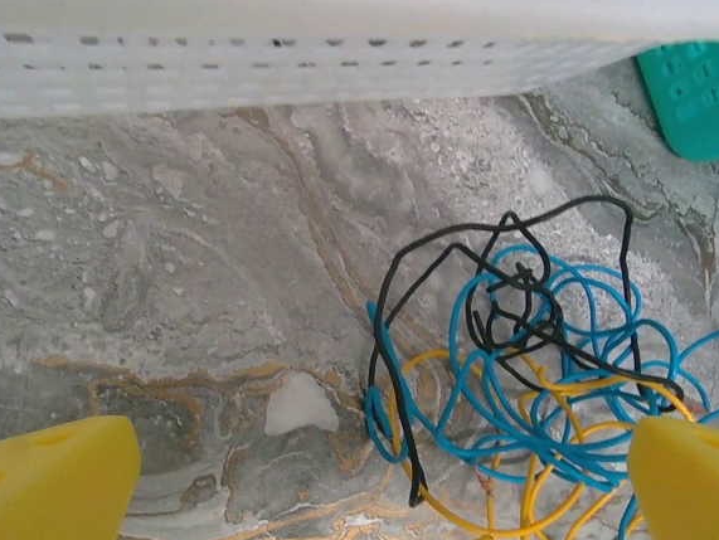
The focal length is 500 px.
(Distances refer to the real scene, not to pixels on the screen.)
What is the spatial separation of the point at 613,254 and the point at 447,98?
3.71 inches

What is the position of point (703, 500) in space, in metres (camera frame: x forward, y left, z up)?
(0.073, -0.052, -0.035)

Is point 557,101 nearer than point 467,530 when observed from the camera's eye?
No

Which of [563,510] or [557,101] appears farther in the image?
[557,101]

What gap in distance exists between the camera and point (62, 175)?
13.5 centimetres

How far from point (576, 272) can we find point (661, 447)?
114 mm

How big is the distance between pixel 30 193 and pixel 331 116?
0.09 metres

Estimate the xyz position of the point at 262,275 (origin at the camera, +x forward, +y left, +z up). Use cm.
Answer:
(14.9, 2.9, -0.1)

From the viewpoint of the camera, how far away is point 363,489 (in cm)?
14.6

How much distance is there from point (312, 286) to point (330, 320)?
0.039 feet

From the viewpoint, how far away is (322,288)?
6.07 inches

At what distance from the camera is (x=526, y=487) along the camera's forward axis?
162mm

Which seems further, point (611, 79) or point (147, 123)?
point (611, 79)

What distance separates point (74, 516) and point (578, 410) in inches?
6.30

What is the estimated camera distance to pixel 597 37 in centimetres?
6.9

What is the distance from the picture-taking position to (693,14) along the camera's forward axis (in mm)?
74

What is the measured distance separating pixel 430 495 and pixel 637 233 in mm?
142

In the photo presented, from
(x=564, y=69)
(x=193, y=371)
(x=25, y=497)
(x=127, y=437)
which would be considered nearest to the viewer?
(x=25, y=497)

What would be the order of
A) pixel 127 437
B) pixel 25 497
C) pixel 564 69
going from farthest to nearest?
pixel 564 69
pixel 127 437
pixel 25 497

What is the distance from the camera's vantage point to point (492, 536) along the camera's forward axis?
0.506 ft

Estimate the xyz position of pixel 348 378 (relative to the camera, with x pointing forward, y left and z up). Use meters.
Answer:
(0.151, 0.003, -0.033)

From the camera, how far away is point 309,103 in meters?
0.16

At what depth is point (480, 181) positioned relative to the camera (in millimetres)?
184
